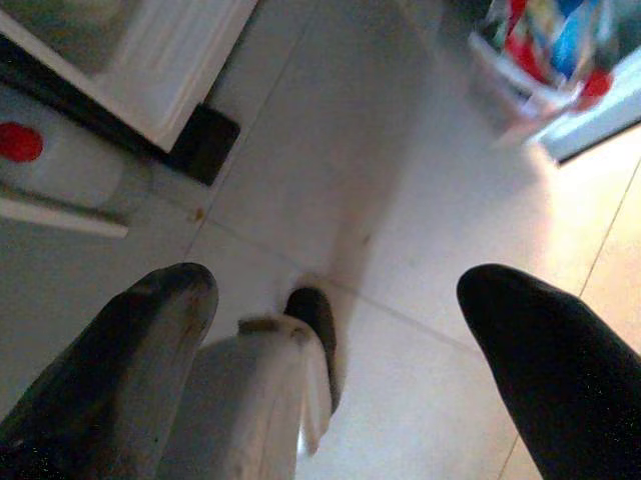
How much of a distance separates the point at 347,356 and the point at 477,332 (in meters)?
0.553

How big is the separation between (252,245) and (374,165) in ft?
0.740

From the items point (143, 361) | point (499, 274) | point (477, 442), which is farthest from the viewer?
point (477, 442)

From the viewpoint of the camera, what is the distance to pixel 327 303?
2.061 ft

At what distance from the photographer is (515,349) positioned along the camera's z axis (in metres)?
0.079

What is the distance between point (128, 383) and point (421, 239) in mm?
590

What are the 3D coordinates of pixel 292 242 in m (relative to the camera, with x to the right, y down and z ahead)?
(-0.043, 0.012, 0.631)

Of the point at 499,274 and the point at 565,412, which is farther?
the point at 499,274

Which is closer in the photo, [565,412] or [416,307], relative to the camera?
[565,412]

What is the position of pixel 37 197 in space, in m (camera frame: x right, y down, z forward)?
(-0.356, -0.047, 0.509)

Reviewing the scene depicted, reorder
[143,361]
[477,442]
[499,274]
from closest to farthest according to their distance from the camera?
[143,361], [499,274], [477,442]

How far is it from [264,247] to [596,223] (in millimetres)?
499

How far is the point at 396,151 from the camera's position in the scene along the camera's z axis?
62.9 centimetres

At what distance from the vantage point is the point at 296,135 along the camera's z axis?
63.6 cm

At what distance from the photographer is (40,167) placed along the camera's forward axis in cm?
47.5

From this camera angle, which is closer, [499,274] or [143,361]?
[143,361]

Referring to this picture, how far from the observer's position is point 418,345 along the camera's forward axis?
614 millimetres

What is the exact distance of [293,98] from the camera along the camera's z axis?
25.10 inches

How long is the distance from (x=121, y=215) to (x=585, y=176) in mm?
712

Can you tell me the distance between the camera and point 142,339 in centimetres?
6.7

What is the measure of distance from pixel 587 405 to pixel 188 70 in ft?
2.075

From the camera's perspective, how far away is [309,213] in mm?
631

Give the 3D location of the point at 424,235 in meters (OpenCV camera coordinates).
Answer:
(0.158, 0.001, 0.623)
